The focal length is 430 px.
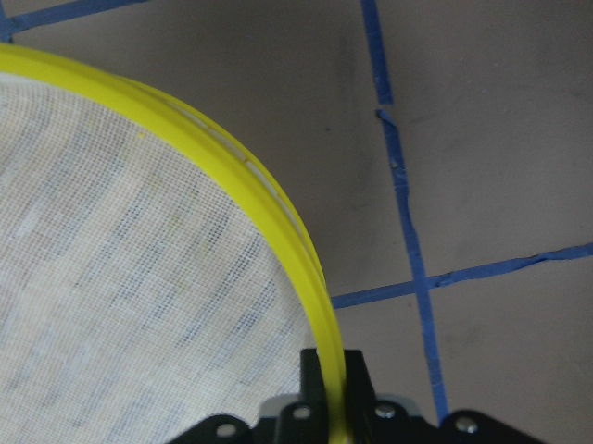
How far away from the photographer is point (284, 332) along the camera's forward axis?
0.512 ft

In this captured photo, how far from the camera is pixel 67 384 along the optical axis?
0.16 metres

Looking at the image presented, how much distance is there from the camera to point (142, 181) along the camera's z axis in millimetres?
145

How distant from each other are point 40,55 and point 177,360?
111 mm

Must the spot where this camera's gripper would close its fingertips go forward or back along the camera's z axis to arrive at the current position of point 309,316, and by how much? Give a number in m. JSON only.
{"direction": "back", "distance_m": 0.034}

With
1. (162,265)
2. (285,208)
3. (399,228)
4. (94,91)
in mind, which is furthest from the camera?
(399,228)

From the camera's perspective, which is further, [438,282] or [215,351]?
[438,282]

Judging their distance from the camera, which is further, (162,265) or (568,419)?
(568,419)

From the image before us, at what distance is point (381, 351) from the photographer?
331 millimetres

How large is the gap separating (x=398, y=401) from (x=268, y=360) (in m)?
0.06

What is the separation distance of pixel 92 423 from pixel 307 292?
0.365 feet

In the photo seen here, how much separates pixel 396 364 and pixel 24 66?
12.13 inches

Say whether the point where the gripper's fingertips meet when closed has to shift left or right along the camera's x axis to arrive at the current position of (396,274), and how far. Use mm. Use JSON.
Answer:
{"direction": "right", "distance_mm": 59}

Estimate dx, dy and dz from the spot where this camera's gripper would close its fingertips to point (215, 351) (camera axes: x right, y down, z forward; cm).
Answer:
(-4.4, -1.0, 0.2)

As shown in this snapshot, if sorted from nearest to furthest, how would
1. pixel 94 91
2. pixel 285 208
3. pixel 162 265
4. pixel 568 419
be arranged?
pixel 94 91 < pixel 285 208 < pixel 162 265 < pixel 568 419

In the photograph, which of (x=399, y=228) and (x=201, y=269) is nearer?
(x=201, y=269)

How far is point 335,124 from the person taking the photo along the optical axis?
29.6cm

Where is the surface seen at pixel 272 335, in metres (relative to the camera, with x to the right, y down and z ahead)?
(-0.011, 0.043, 0.158)

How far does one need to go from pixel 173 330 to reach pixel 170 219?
4.3cm

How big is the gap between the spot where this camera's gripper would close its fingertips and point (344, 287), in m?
0.16

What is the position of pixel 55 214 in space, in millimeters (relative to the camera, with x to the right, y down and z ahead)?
(-85, -2, 148)

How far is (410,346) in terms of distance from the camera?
33.1 cm

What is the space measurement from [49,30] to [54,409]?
24.1 cm

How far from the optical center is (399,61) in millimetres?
289

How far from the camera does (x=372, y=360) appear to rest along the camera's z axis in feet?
1.09

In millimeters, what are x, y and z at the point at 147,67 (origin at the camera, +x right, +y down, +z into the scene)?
(-104, -102, 287)

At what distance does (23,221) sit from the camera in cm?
14.8
